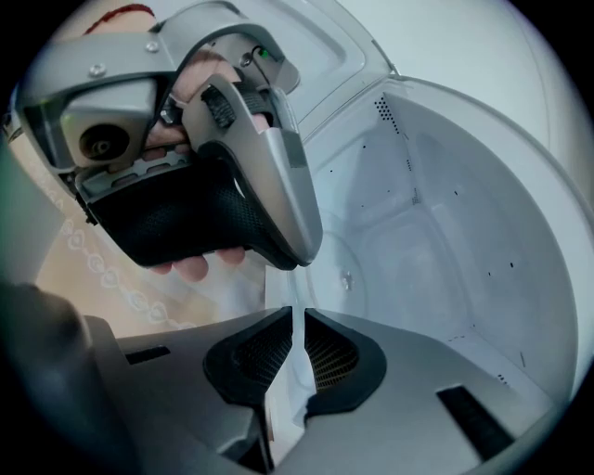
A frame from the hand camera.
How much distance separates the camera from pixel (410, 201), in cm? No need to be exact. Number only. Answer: 25
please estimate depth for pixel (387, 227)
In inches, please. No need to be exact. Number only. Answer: 12
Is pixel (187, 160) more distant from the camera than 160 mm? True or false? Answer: False
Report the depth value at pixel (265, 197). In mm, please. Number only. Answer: 74
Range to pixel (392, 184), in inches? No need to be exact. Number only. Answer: 9
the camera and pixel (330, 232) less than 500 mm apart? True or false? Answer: True
